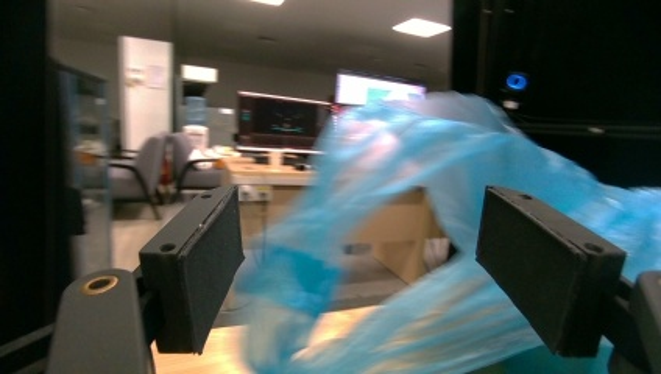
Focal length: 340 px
Q: Find the depth of the spot at pixel (75, 208). In metres, please. Tell me briefly.
A: It's about 1.2 m away.
Q: From the camera, how far is the spot at pixel (192, 151) in metres? Tell me briefly.
A: Estimated at 3.9 m.
Q: Compared with the spot at pixel (286, 137), is the spot at pixel (378, 25) farther from the camera? Return a boolean.
A: True
